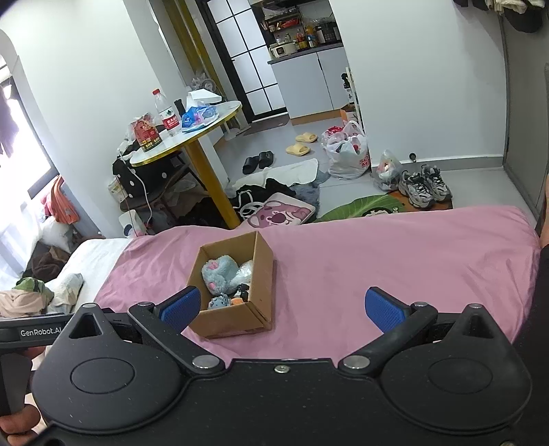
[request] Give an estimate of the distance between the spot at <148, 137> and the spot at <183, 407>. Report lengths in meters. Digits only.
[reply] 1.047
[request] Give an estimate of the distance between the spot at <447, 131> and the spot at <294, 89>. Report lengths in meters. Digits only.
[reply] 1.580
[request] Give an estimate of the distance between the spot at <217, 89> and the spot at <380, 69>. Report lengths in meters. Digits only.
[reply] 2.224
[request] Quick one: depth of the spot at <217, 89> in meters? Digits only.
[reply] 2.651
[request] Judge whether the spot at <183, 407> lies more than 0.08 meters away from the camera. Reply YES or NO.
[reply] NO
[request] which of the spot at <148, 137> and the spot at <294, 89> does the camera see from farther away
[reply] spot at <294, 89>
